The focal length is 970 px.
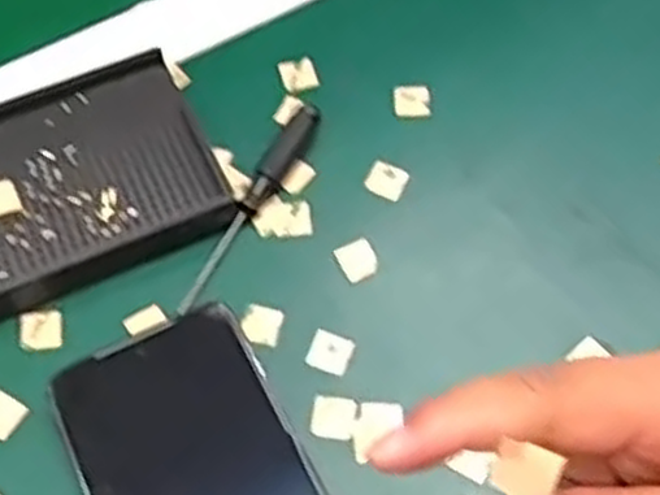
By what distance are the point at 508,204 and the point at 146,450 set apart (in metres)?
0.190

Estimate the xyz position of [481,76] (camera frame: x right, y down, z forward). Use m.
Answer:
(0.071, -0.081, 0.458)

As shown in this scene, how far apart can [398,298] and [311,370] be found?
0.050 metres

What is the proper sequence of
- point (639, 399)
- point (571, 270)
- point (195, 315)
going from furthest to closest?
point (571, 270) > point (195, 315) > point (639, 399)

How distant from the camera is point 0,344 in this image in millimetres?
391

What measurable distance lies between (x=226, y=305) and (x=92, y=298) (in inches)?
2.26

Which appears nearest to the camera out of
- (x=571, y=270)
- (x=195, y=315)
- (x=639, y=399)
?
(x=639, y=399)

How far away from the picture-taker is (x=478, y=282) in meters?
0.421

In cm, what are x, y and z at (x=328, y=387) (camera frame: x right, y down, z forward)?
(-0.1, 5.5, 38.6)

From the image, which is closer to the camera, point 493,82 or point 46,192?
point 46,192

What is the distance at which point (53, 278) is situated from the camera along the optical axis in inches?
15.76

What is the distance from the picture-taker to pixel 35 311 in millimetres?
396

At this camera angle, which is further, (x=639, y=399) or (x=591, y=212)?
(x=591, y=212)

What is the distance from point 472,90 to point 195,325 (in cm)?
17.4

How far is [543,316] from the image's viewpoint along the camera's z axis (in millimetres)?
415

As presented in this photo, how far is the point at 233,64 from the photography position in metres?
0.457

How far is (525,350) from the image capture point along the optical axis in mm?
408

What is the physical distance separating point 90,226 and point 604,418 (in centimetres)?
23.4

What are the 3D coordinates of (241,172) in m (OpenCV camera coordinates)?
(-0.040, -0.034, 0.431)

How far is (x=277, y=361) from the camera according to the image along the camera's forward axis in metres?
0.388

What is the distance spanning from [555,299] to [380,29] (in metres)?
0.155

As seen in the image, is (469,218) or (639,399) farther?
(469,218)

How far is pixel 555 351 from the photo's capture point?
1.343 ft
